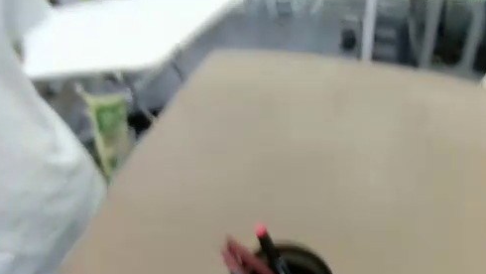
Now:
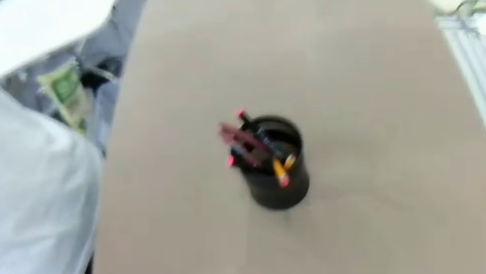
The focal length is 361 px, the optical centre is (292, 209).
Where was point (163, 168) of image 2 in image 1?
[150, 255]
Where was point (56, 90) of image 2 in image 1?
[98, 117]
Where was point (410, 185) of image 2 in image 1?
out of view
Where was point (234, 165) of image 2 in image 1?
out of view
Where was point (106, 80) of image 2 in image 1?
[149, 124]
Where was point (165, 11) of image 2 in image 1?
[223, 71]
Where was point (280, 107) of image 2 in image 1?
[316, 229]
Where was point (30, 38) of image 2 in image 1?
[82, 49]
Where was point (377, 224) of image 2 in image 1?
out of view
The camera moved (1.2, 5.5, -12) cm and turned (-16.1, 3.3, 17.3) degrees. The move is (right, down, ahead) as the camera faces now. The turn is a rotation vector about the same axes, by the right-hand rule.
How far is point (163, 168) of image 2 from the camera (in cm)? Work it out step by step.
Match in image 1: (150, 255)
Lens distortion: too large to triangulate
Depth ≈ 51.8 cm
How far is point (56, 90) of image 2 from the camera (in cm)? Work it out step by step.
Match in image 1: (98, 117)
Lens distortion: too large to triangulate
Depth ≈ 139.3 cm
